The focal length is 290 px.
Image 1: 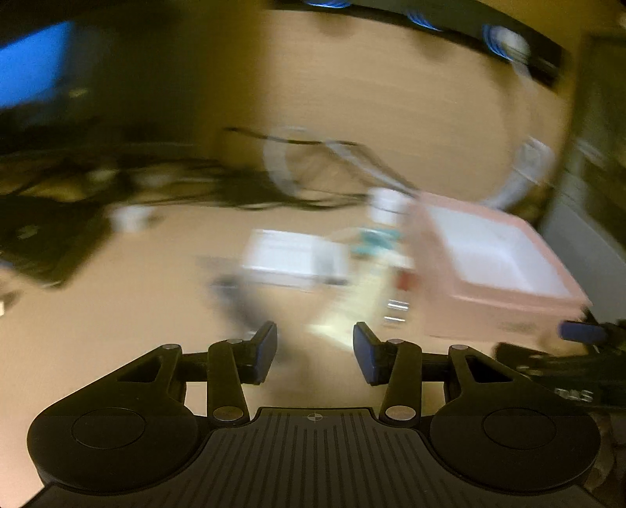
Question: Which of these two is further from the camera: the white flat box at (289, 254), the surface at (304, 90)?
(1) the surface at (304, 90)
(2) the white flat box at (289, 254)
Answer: (1) the surface at (304, 90)

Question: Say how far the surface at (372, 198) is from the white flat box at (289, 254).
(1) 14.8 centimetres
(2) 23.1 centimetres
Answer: (2) 23.1 centimetres

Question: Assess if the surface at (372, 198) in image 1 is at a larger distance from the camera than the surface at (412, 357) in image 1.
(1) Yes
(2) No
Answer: (1) Yes

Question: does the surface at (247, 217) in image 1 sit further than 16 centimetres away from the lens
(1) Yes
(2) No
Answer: (1) Yes

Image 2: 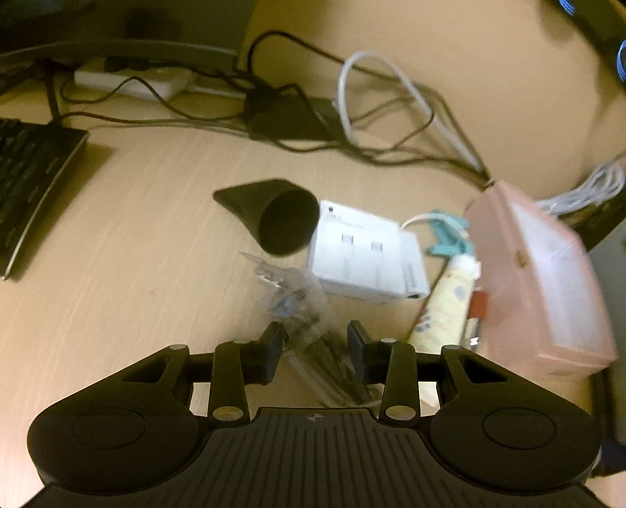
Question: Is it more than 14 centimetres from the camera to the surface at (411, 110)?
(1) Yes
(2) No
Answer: (1) Yes

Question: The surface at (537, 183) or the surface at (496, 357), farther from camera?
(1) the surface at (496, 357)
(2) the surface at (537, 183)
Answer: (2) the surface at (537, 183)

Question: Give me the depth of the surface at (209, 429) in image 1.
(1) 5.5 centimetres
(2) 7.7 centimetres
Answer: (1) 5.5 centimetres

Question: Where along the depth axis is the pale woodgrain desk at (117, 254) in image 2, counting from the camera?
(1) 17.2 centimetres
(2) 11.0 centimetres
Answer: (1) 17.2 centimetres

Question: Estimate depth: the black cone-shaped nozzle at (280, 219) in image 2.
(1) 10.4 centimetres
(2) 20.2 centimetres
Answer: (2) 20.2 centimetres

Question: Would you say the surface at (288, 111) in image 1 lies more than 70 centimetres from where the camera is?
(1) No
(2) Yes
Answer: (1) No

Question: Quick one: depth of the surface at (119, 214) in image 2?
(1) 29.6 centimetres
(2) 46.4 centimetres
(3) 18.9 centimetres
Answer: (3) 18.9 centimetres

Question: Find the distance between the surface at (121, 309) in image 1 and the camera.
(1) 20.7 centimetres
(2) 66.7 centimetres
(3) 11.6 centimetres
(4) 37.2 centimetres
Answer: (1) 20.7 centimetres

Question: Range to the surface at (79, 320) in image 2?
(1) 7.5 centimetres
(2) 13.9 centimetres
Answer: (2) 13.9 centimetres

